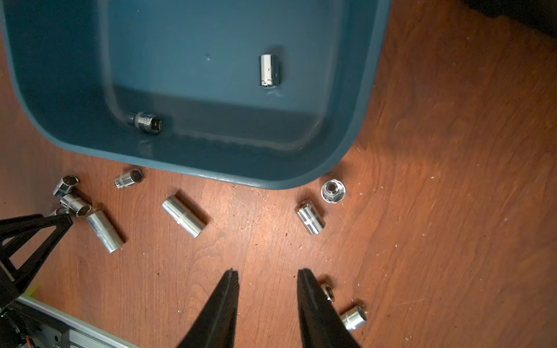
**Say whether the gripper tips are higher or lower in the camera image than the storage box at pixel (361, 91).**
The gripper tips are lower in the camera image.

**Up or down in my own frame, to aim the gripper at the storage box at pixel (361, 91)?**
Move up.

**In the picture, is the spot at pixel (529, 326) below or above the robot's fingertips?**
The spot at pixel (529, 326) appears below the robot's fingertips in the picture.

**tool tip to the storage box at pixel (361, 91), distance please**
It measures 9.9 cm.

